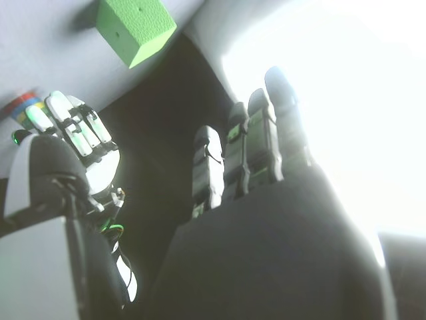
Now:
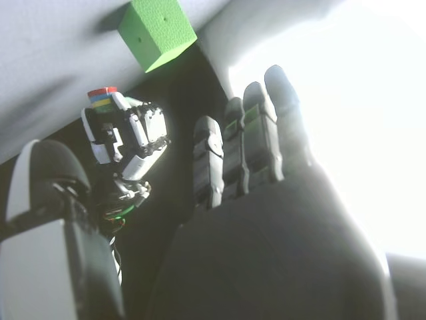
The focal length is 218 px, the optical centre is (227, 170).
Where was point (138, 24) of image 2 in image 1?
[113, 17]
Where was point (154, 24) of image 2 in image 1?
[129, 15]
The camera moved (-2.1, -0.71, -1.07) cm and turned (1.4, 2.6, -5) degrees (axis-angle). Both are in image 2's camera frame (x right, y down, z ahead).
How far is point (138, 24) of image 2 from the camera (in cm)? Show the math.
In image 1: (113, 17)
Lens distortion: small
With the camera's turn undone = (113, 17) rotated by (-1.4, -2.6, 5) degrees = (116, 12)
Shift in x = 116 - 138 = -22 px
Pixels from centre = 116 - 227 = -111 px
Depth = (focal length * move right - pixels from centre * move ahead) / shift = (218 * (-2.1) - (-111) * (-1.07)) / (-22) = (-457.8 - 118.77) / (-22) = -576.57 / (-22) = 26.2 cm
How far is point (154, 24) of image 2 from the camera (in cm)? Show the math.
In image 1: (129, 15)
Lens distortion: small
With the camera's turn undone = (129, 15) rotated by (-1.4, -2.6, 5) degrees = (133, 12)
Shift in x = 133 - 154 = -21 px
Pixels from centre = 133 - 227 = -94 px
Depth = (focal length * move right - pixels from centre * move ahead) / shift = (218 * (-2.1) - (-94) * (-1.07)) / (-21) = (-457.8 - 100.58) / (-21) = -558.38 / (-21) = 26.6 cm
